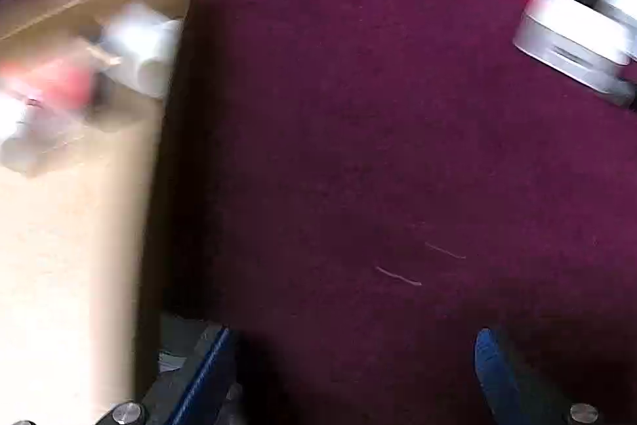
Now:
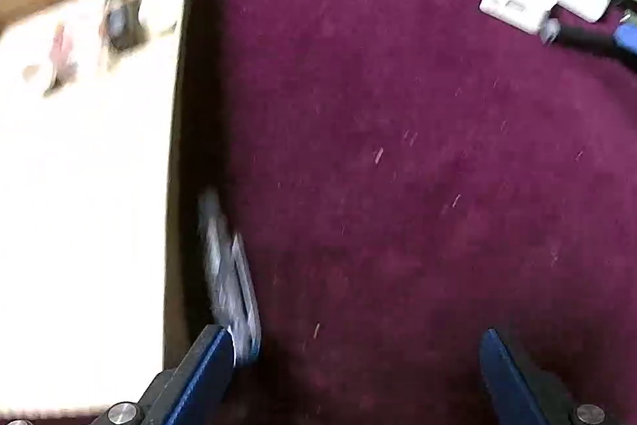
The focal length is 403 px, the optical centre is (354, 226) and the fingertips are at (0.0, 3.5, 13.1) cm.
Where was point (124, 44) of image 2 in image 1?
[113, 93]
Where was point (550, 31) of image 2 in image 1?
[623, 94]
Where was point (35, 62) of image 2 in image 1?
[17, 110]
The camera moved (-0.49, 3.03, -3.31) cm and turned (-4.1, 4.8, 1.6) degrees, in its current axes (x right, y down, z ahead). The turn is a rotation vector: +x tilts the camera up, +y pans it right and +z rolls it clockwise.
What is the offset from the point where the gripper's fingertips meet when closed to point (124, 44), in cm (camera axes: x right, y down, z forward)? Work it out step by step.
Same point in image 1: (113, 93)
Lens distortion: too large to triangulate
Estimated depth ~ 18.8 cm
Right of the camera ~ -13.2 cm
Down from the camera ~ -10.5 cm
Offset = (right, down, depth) - fingertips = (-13.2, -10.5, 18.8) - (0.0, 3.5, 13.1) = (-13.2, -14.0, 5.7) cm
If I closed now, would that point be between the fingertips? no
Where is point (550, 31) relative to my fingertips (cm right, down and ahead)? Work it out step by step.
Same point in image 1: (623, 94)
Lens distortion: too large to triangulate
Estimated depth ~ 20.9 cm
Right of the camera ~ 12.3 cm
Down from the camera ~ -12.2 cm
Offset = (right, down, depth) - fingertips = (12.3, -12.2, 20.9) - (0.0, 3.5, 13.1) = (12.3, -15.7, 7.8) cm
If I closed now, would that point be between the fingertips? no
